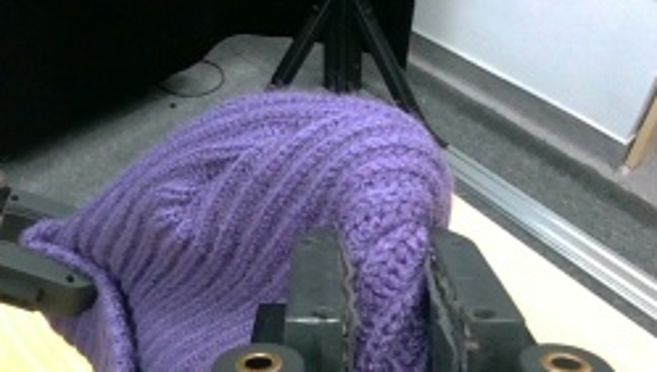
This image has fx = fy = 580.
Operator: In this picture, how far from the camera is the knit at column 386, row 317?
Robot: 0.3 feet
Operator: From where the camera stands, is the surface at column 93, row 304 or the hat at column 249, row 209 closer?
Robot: the hat at column 249, row 209
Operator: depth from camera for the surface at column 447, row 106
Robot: 5.4 feet
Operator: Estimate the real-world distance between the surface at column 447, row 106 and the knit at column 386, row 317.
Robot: 5.2 feet
